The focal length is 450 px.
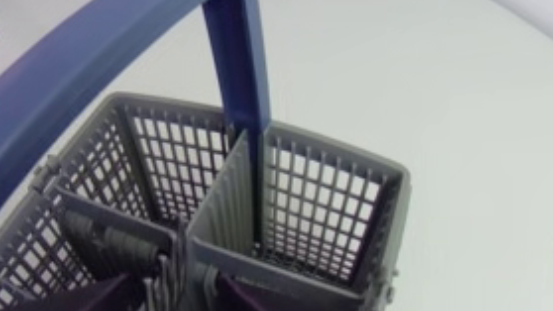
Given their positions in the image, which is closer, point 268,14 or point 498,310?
point 498,310

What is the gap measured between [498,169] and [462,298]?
0.12 meters

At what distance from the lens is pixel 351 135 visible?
360 millimetres

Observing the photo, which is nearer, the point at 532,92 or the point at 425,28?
the point at 532,92

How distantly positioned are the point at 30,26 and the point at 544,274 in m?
0.59

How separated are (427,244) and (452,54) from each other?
0.23 m

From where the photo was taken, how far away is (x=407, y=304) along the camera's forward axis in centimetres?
26.8

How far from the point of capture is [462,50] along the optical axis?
1.448ft

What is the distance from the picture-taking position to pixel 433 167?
0.34m

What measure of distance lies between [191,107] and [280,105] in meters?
0.18

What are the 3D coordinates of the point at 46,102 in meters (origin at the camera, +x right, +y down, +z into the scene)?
(-0.037, -0.009, 0.065)

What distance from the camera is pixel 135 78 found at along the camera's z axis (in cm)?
41.0

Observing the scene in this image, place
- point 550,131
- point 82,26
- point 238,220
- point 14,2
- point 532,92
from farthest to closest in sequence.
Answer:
point 14,2, point 532,92, point 550,131, point 238,220, point 82,26

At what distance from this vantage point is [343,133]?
0.36 m

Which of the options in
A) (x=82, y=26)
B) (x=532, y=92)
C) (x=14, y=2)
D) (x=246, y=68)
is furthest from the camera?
(x=14, y=2)

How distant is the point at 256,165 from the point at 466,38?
35.6 centimetres

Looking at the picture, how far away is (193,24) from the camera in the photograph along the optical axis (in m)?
0.47

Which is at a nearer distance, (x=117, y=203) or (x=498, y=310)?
(x=117, y=203)

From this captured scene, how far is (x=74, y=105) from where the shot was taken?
7.0 centimetres

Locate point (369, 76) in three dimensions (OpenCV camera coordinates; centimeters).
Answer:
(8.8, -7.3, 40.9)

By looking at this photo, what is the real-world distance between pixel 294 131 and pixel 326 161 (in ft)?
0.06

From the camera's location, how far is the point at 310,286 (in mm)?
164

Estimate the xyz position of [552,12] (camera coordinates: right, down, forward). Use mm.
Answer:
(352, -173, 465)
